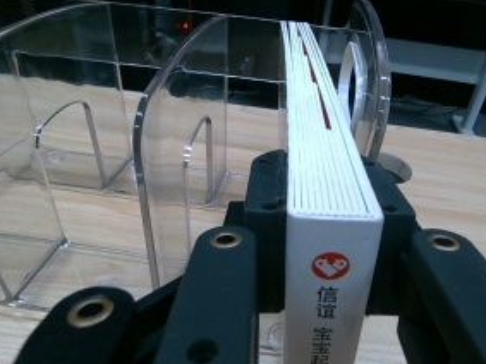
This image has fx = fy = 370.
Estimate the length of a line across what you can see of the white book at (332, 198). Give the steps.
Physical size ≈ 1.8 cm
Edge pixels: (285, 199), (375, 198)
Apparent size = sqrt((375 - 285)^2 + (199 - 198)^2) = 90 px
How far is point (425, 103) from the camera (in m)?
1.999
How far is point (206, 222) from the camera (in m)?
0.259
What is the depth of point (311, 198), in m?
0.074
